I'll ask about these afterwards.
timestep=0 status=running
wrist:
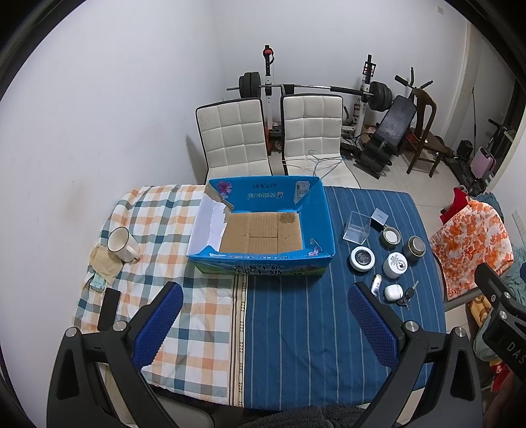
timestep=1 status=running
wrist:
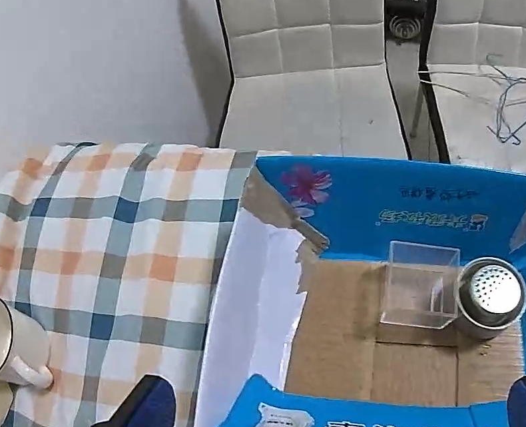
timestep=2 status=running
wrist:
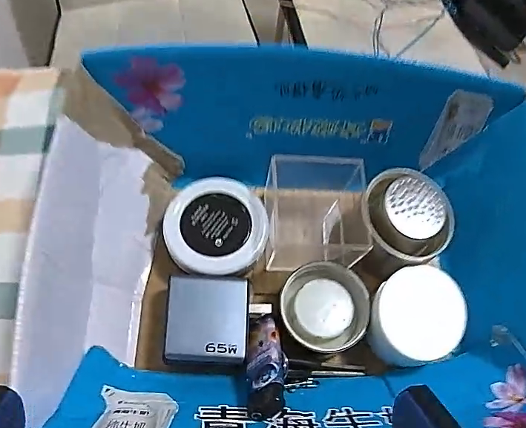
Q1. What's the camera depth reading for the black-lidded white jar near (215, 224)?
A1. approx. 303 millimetres

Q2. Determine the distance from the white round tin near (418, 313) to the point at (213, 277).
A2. approx. 136 millimetres

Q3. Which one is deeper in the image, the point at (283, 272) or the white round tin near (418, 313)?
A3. the point at (283, 272)

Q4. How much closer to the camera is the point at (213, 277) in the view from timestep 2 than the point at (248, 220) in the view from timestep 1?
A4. 55 millimetres

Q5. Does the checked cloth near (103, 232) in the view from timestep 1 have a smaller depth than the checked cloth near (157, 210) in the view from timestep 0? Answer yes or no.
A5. yes

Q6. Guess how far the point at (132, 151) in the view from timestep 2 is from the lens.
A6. approx. 312 millimetres

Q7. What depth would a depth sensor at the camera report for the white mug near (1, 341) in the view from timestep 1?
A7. approx. 373 millimetres

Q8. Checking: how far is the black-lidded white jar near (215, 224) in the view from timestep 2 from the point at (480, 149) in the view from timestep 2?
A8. approx. 209 millimetres

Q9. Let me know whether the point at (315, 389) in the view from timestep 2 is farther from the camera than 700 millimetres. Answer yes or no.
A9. no

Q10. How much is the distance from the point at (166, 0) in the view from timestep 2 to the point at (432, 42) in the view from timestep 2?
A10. approx. 565 millimetres

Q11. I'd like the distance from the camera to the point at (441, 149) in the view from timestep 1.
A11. approx. 796 millimetres

